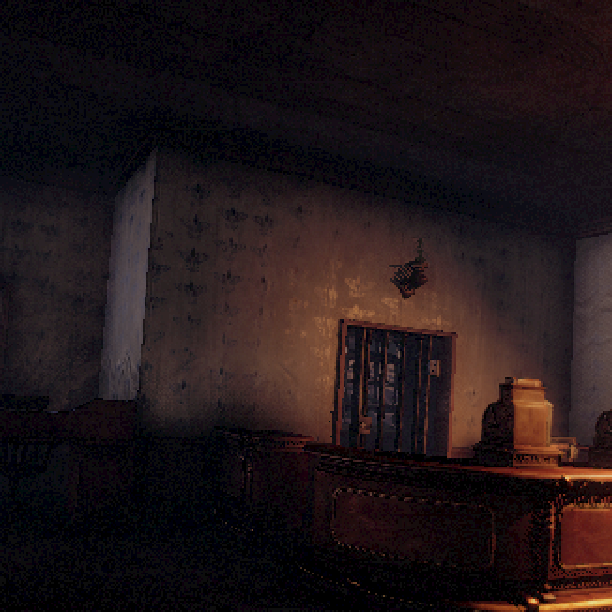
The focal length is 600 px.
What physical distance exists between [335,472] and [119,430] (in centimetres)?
209

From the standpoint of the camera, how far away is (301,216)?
22.1ft

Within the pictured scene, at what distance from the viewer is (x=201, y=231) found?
241 inches

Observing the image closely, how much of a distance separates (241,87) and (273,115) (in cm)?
57

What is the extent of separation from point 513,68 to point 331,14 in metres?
1.55

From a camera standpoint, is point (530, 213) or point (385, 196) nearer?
point (385, 196)

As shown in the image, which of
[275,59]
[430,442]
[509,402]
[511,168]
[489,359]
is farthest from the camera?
[430,442]

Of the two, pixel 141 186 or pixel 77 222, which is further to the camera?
pixel 77 222

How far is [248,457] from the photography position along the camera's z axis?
17.8 ft

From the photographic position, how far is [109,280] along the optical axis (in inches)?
291

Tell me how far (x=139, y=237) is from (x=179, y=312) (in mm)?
968

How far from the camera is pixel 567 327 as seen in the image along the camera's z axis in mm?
8709

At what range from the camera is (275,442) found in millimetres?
5411

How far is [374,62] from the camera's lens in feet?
16.0

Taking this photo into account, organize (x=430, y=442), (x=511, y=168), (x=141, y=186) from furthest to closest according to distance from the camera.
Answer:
(x=430, y=442), (x=511, y=168), (x=141, y=186)

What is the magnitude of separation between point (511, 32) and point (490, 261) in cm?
394

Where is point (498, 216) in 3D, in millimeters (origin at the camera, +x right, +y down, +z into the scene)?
(2358, -1085, 8094)

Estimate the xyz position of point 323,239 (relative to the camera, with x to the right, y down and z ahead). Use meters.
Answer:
(0.16, -0.72, 6.87)

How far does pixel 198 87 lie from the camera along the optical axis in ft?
17.3

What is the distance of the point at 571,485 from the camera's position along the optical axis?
427 cm

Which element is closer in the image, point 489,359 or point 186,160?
point 186,160

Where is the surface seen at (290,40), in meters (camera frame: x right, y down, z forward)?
(-0.15, -1.92, 4.59)

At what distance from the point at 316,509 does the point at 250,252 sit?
2.96m
